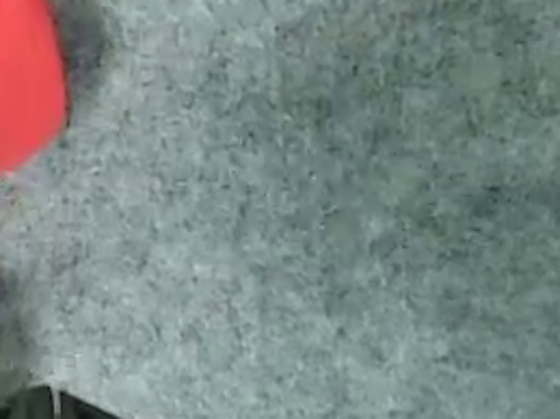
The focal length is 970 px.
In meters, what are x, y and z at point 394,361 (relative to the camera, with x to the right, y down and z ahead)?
(0.025, 0.033, 0.218)

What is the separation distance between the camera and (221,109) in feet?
0.71

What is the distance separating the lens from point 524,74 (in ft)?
0.72

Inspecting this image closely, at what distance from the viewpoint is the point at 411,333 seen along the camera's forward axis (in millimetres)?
219

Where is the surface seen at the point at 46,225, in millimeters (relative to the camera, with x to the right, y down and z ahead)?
(-52, 3, 215)

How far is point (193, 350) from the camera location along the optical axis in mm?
216

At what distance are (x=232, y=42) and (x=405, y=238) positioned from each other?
0.187ft

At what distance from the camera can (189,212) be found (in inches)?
8.53

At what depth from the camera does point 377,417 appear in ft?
0.71

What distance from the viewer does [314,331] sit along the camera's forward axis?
218 mm

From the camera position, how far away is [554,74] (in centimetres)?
22.1

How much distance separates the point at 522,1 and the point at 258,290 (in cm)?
8.3

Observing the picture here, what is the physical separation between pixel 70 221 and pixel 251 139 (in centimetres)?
4.4

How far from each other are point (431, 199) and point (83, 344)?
82mm

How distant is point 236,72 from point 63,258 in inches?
2.22

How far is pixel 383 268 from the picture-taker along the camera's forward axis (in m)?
0.22

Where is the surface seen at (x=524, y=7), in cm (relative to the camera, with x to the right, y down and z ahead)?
(5.1, -4.3, 22.1)
